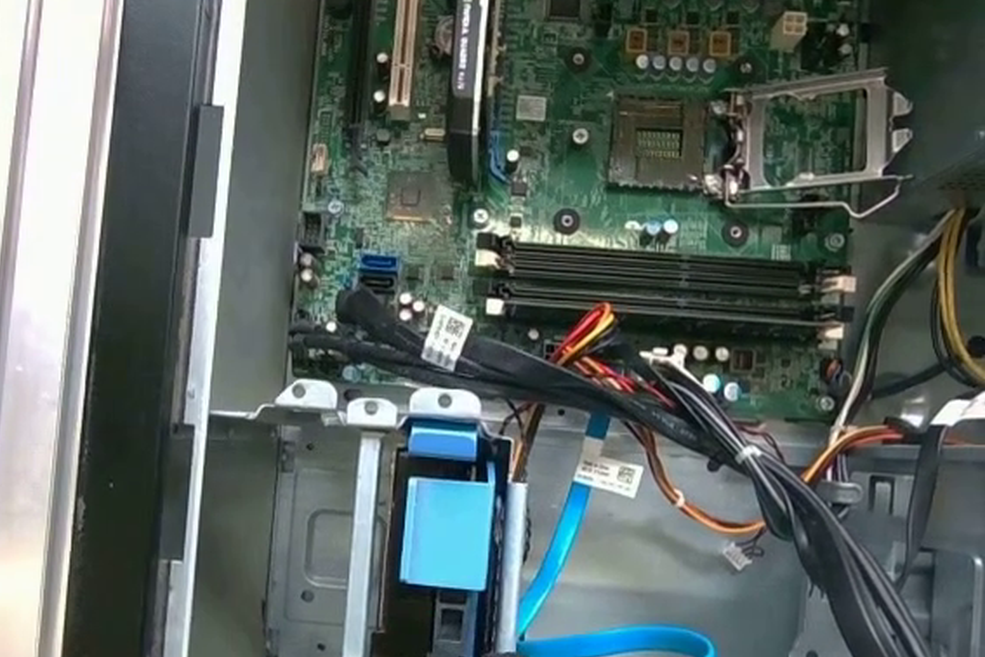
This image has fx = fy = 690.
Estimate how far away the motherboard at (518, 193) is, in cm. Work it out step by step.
Physical size ≈ 23.9 cm
Edges: (306, 183), (844, 209)
Apparent size = sqrt((844 - 306)^2 + (209 - 183)^2) = 539 px
Distance from the camera = focal length * physical size / apparent size = 690 * 23.9 / 539 = 30.6 cm
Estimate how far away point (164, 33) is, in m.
0.158
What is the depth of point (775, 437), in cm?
30.9
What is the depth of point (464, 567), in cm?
16.9
